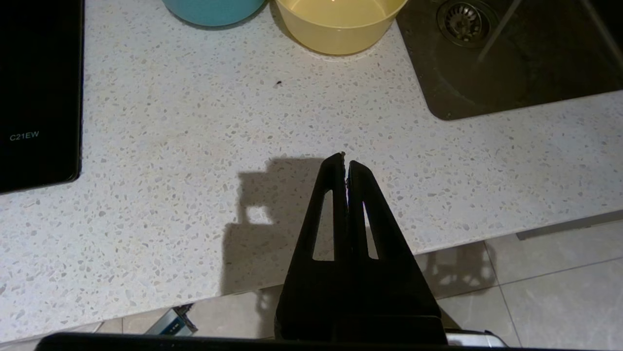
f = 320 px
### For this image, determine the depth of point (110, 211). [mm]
243 mm

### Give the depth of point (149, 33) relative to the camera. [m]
0.297 m

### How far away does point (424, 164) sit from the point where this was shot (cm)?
25.8 cm

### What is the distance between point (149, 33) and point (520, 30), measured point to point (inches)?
13.9 in

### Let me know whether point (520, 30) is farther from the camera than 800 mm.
nope

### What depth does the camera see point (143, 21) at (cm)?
30.2 cm

